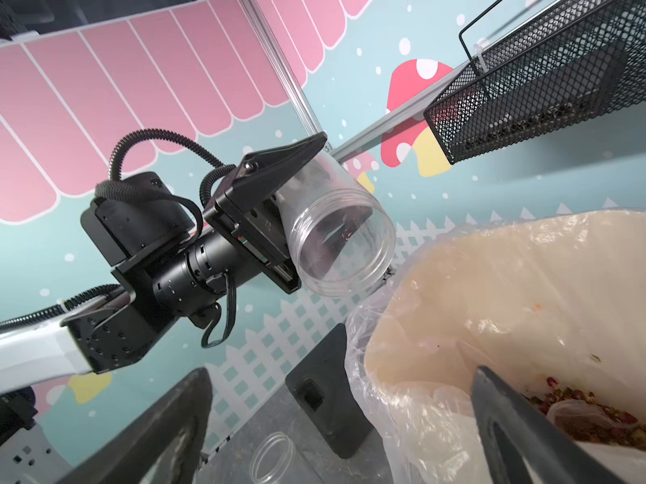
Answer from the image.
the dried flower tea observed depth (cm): 28.8
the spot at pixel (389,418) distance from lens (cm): 18.4
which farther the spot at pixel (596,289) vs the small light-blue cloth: no small light-blue cloth visible
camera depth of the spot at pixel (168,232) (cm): 25.0
